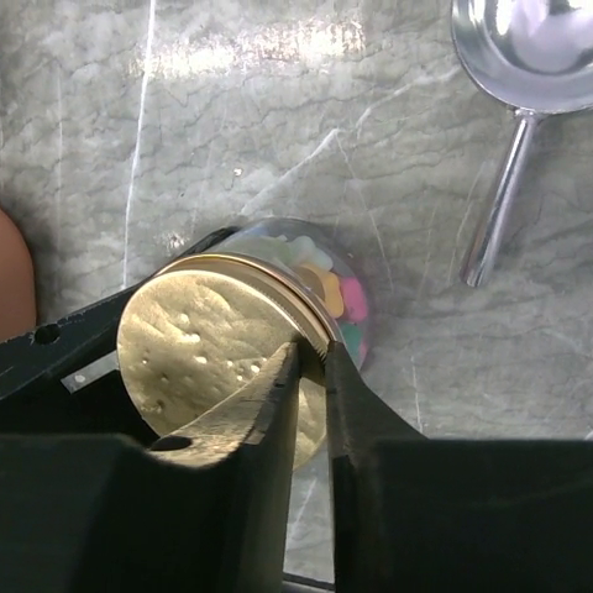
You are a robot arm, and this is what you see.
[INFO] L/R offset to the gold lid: Left 3.6 centimeters.
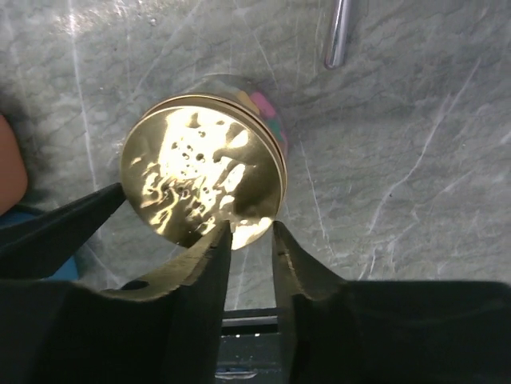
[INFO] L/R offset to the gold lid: Left 2.3 centimeters.
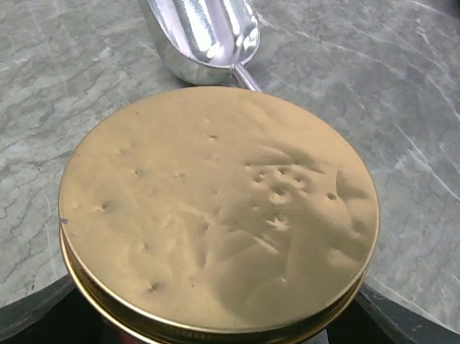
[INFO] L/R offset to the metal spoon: Left 1.5 centimeters.
